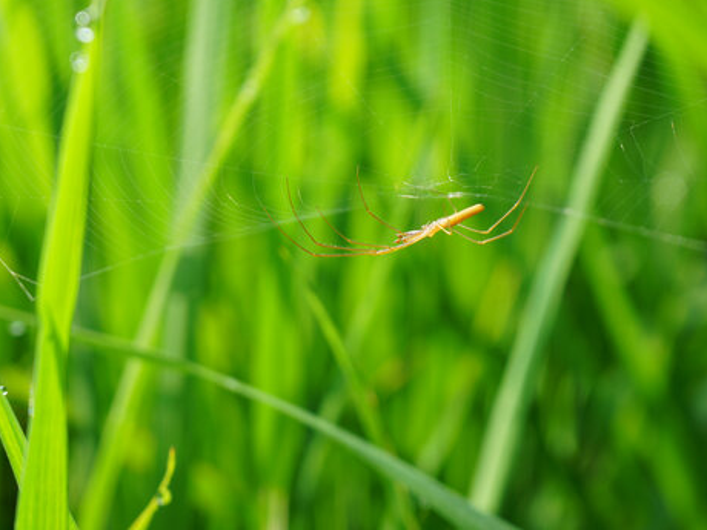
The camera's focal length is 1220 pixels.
The curved grass blade located at (554, 283) has a depth from the camera of 233 mm.
